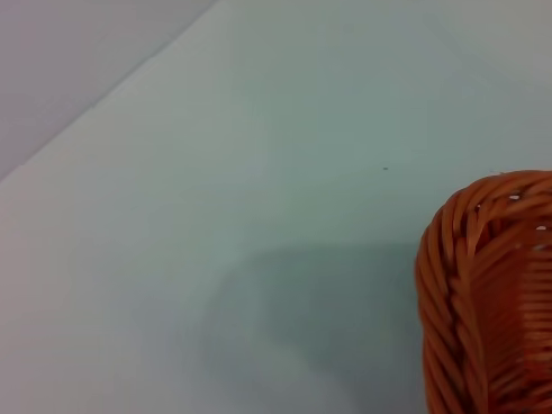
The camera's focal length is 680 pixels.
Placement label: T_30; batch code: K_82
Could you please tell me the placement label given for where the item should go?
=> T_30
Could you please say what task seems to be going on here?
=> Unclear, perhaps approaching a container
Quick one: the basket at (544, 331) nearer the lens than the spot at (101, 10)? (Y/N)
=> Y
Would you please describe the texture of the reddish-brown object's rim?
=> The rim has a thick, braided wicker texture.
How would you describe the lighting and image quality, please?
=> Soft lighting, slightly blurry and grainy
Roughly how far is the basket at (544, 331) from the spot at (152, 233) in the actual scene?
=> about 17.6 centimetres
